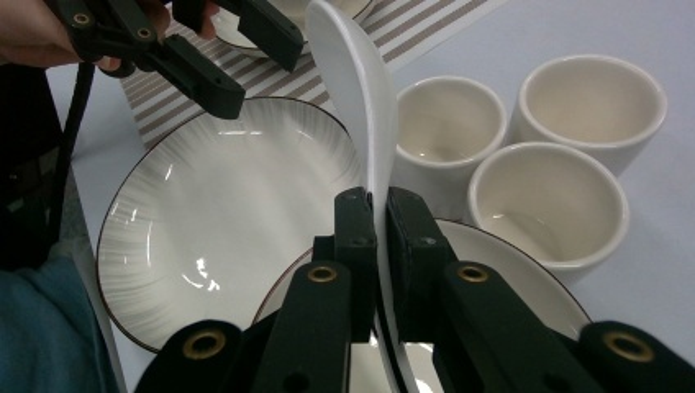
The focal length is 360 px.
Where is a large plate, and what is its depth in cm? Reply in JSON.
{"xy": [220, 212], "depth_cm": 26.1}
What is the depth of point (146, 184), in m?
0.26
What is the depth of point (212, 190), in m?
0.27
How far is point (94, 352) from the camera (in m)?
0.25
